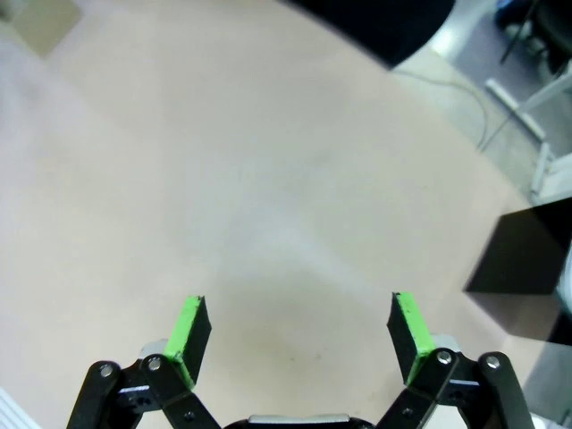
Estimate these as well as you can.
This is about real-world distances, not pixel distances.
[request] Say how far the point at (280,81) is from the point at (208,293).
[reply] 236 mm
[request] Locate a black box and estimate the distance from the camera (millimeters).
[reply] (523,251), 272 mm
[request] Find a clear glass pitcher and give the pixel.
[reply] no clear glass pitcher in this image
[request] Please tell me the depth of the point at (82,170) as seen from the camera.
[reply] 299 mm
